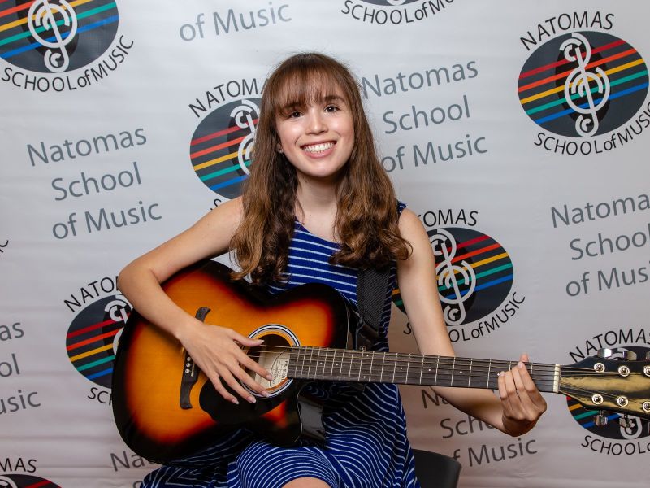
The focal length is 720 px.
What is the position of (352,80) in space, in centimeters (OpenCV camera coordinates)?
(7, -40, 176)

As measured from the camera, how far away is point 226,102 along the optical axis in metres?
2.56

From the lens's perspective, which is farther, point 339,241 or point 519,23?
point 519,23

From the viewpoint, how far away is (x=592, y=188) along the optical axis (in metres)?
2.55

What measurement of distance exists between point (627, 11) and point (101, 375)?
2.31 m

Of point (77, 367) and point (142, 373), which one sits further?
point (77, 367)

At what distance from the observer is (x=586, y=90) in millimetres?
2518

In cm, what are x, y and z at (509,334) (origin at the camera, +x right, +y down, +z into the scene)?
(68, 33, 262)

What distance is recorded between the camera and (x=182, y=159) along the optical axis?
2585mm

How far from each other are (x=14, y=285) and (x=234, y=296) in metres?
1.34

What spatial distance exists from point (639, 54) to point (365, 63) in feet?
3.17

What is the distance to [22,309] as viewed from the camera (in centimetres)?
267

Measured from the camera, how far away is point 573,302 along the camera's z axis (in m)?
2.59

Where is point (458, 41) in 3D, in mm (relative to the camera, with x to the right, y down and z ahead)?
(471, -712, 2519)

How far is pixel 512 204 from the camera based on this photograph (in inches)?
101

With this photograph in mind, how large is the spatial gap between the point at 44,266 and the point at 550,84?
1942 mm

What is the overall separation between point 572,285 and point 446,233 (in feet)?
1.63

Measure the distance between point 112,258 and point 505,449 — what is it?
163 centimetres

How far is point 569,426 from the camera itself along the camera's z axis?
2.66 metres

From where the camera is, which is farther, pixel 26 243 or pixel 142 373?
pixel 26 243

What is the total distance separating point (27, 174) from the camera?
262 cm
